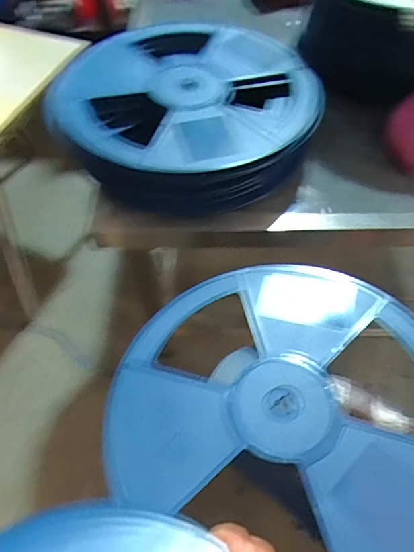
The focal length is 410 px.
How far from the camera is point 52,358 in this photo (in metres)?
0.891

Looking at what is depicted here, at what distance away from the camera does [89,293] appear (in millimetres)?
956

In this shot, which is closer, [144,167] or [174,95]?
[144,167]

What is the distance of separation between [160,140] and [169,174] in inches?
1.85

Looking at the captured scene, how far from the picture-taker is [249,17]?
819 mm

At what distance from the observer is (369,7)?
499 mm

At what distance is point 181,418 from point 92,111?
0.373 meters

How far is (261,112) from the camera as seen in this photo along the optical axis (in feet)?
1.717

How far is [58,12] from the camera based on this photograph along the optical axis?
174.7 centimetres

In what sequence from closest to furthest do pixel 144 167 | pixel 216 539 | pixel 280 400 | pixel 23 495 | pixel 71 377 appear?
pixel 216 539 → pixel 280 400 → pixel 144 167 → pixel 23 495 → pixel 71 377

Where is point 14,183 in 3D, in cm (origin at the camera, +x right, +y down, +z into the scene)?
(-54.4, -26.1, 115.5)

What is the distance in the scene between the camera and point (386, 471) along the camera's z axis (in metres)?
0.334

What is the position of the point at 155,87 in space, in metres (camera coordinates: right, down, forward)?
(-0.067, -0.245, 0.531)

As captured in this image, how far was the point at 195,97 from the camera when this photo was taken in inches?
20.28

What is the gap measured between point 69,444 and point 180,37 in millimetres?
757

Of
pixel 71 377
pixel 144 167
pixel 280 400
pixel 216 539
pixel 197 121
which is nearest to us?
pixel 216 539

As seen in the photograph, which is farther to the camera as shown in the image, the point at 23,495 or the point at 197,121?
the point at 23,495

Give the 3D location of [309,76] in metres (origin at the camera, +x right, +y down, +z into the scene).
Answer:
(0.133, -0.260, 0.532)

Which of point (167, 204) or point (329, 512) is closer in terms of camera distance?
point (329, 512)

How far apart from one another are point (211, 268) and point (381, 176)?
1.299 ft

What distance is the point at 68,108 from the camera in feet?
1.642

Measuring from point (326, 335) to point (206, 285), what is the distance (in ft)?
0.463

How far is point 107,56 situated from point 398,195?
43.5cm
